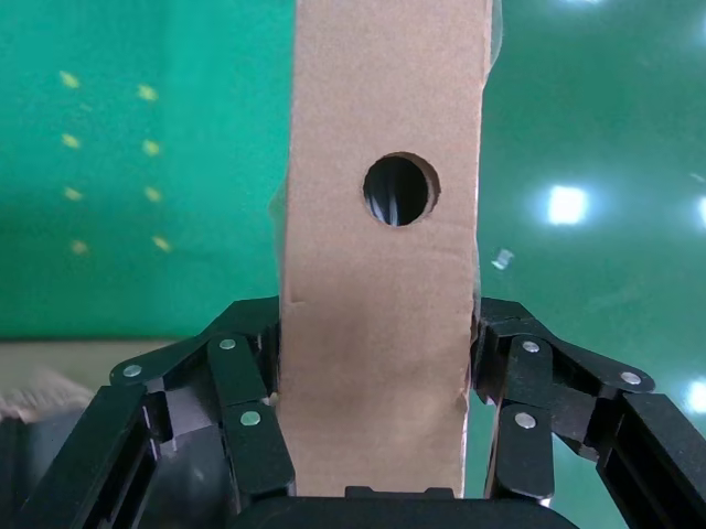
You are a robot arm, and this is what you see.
Query: is the camera less than 250 millimeters away from the spot at pixel <250, 237>
Yes or no?
Result: No
Query: Tell me how far it is between the spot at pixel <173, 163> and the spot at pixel <125, 268>.
Result: Approx. 109 millimeters
Query: Checking: how far is the spot at pixel <147, 24> from my camera right now?
Result: Approx. 443 millimeters
Query: Could you check if the spot at pixel <237, 41> is closer to the camera than 800 millimeters? Yes or no?
Result: Yes
Query: The spot at pixel <151, 343> to the spot at pixel <127, 55>, how far?
Result: Approx. 268 millimeters
